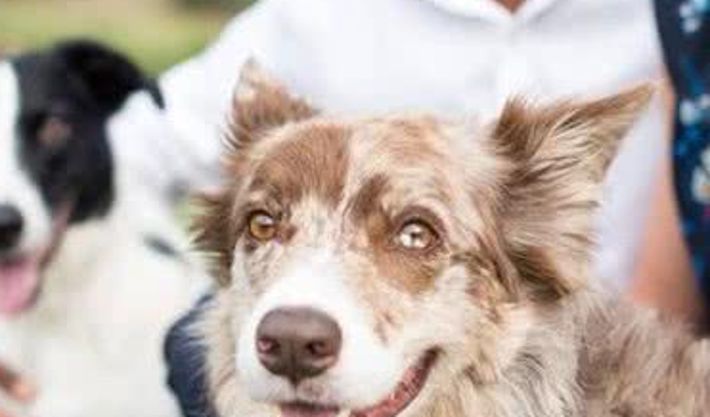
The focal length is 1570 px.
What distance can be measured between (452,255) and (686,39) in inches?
53.2

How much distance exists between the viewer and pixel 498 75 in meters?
4.34

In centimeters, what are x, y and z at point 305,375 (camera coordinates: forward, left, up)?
(264, 8, -28)

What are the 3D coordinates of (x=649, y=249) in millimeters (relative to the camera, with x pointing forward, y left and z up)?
(4096, -765, -107)

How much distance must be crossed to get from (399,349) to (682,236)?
1.48 meters

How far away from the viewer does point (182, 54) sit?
831 inches

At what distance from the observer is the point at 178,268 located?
4681 millimetres

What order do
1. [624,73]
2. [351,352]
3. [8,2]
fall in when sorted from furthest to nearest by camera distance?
[8,2]
[624,73]
[351,352]

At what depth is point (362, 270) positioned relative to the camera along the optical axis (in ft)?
9.11

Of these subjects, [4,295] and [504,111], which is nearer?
[504,111]

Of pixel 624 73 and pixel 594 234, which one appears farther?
pixel 624 73

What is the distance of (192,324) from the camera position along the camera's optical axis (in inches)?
145

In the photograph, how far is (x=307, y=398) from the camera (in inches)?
107

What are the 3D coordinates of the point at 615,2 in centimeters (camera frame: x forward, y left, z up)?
(430, -71, 56)

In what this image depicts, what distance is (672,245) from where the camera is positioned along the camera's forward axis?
4.04 m

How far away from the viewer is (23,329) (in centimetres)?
462

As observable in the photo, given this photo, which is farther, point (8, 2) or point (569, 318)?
point (8, 2)

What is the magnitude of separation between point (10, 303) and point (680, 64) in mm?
1985

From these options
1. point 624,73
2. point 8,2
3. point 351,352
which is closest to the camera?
point 351,352

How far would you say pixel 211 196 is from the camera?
324cm

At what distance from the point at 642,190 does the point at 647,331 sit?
4.61 feet

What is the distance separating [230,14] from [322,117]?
21542mm

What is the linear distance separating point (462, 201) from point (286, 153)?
344 millimetres
